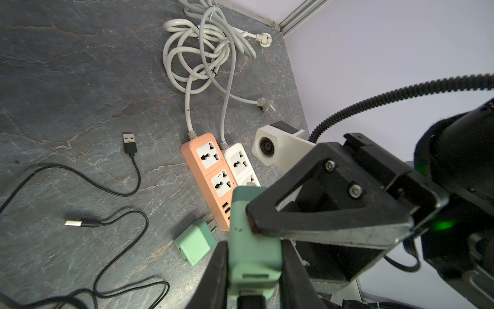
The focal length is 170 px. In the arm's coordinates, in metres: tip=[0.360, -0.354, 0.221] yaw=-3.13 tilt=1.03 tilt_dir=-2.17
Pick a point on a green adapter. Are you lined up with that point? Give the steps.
Green adapter: at (254, 251)
Spot straight below the gripper: (146, 228)
Offset right in the picture ≈ -0.016 m (measured in the arm's xy plane; from this camera angle, the point appears right of the landing spot)
Offset up in the picture ≈ 0.004 m
Picture right, in the arm's axes = (cos(yaw), sin(yaw)) = (cos(-3.13), sin(-3.13)) = (-1.000, -0.012)
Picture up, in the arm's axes = (-sin(yaw), cos(yaw)) = (0.012, -1.000)
Move = offset right × picture right + offset up × picture up = -0.016 × (-1.000, -0.012) + 0.004 × (0.012, -1.000) = (0.016, -0.004) m
Goal = tip + move = (0.360, -0.354) + (0.016, -0.004) = (0.376, -0.358) m
Length of the move = √(0.016² + (-0.004)²) = 0.016 m
Lined up (within 0.02 m)? 0.016 < 0.02, so yes
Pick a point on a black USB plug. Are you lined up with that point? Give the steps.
Black USB plug: at (129, 142)
Spot straight below the gripper: (146, 228)
Offset right in the picture ≈ -0.039 m
Offset up in the picture ≈ 0.103 m
Picture right, in the arm's axes = (cos(yaw), sin(yaw)) = (cos(-3.13), sin(-3.13)) = (-1.000, -0.012)
Picture up, in the arm's axes = (-sin(yaw), cos(yaw)) = (0.012, -1.000)
Move = offset right × picture right + offset up × picture up = -0.039 × (-1.000, -0.012) + 0.103 × (0.012, -1.000) = (0.040, -0.103) m
Goal = tip + move = (0.360, -0.354) + (0.040, -0.103) = (0.400, -0.457) m
Length of the move = √(0.040² + (-0.103)²) = 0.110 m
Lined up (within 0.02 m)? 0.110 ≥ 0.02, so no
